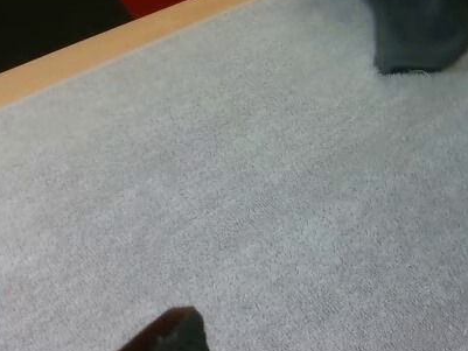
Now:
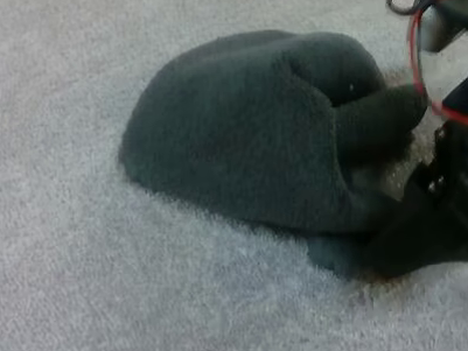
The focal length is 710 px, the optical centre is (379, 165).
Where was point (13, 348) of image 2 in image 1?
out of view
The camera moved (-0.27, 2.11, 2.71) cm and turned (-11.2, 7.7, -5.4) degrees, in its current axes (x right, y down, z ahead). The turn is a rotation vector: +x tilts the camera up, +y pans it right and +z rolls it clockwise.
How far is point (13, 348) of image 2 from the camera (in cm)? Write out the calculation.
Match in image 1: out of view, so can't triangulate
Estimated depth ≈ 28.4 cm
